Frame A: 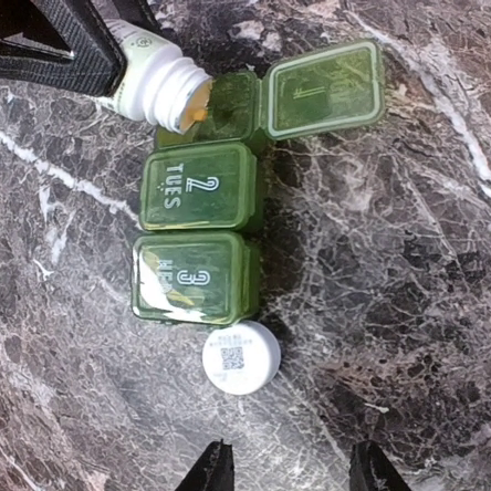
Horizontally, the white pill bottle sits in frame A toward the left.
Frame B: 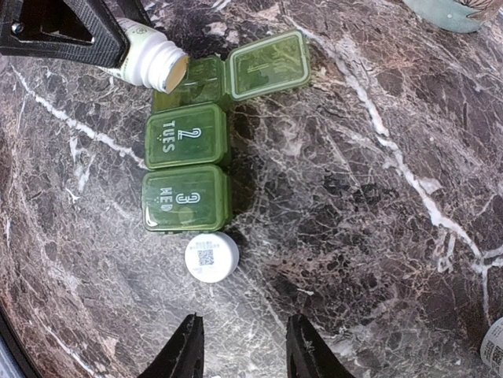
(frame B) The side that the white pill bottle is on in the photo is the left.
